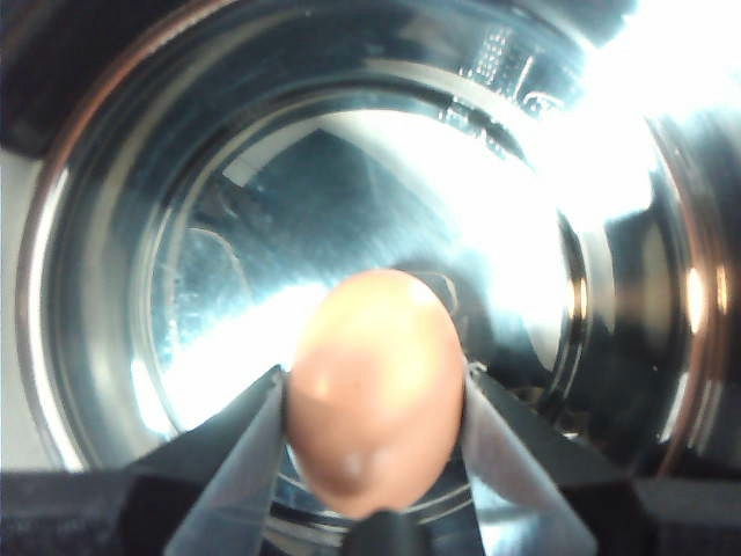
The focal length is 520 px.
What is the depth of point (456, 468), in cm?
14.6
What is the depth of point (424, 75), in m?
0.143
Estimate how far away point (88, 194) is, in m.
0.146
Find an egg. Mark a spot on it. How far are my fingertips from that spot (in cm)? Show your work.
Where the fingertips would meet: at (379, 377), depth: about 13.4 cm
Egg: at (374, 388), depth: about 10.5 cm
Forward = object depth - fingertip depth = 10.5 - 13.4 = -2.9 cm
Right of the fingertips: about -0.1 cm
Down from the fingertips: about -0.3 cm
Straight-line distance = sqrt(forward^2 + right^2 + down^2) = sqrt((-2.9)^2 + (-0.1)^2 + (-0.3)^2) = 2.9 cm
